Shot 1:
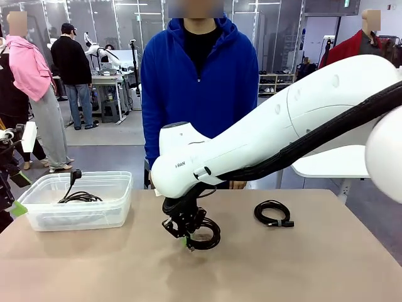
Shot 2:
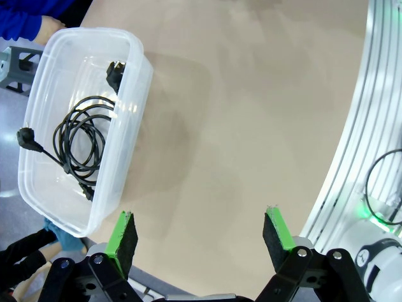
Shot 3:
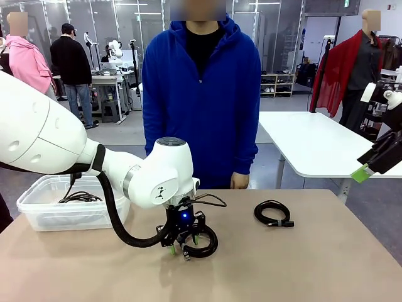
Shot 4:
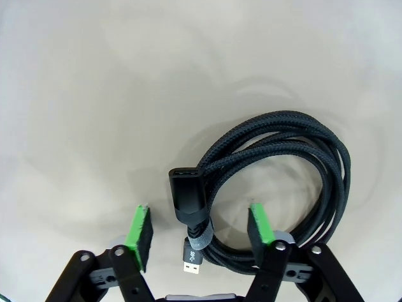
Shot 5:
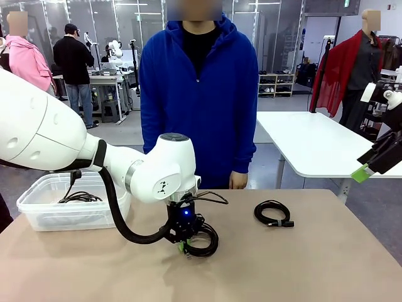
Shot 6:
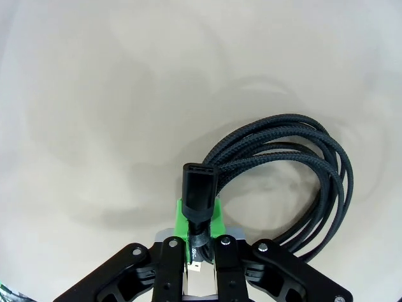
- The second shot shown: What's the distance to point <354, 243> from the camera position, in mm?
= 410
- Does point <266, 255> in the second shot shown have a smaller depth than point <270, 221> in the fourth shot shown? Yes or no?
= no
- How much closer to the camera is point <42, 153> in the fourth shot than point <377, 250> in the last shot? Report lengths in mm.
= 83
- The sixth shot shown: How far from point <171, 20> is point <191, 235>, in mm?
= 126
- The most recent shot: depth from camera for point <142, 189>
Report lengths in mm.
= 159
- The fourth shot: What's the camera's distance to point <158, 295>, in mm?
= 186
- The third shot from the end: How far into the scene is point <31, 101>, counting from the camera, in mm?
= 119
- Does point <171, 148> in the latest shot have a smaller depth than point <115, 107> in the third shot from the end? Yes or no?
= no
